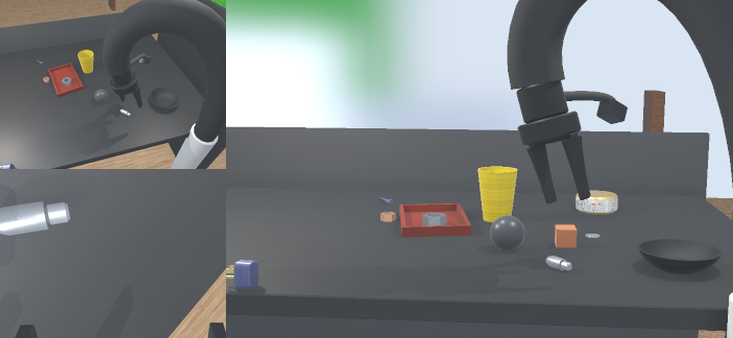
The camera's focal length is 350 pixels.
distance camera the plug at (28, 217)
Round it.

Looks like 0.21 m.

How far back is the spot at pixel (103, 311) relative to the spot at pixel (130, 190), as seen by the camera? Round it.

It's 0.04 m farther away.

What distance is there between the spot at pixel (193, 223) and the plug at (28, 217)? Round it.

Close to 0.11 m.

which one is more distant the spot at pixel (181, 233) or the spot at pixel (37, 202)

The spot at pixel (181, 233), by depth.

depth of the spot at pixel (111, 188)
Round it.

Roughly 0.22 m from the viewpoint.

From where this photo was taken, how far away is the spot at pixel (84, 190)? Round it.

I'd estimate 0.22 m.

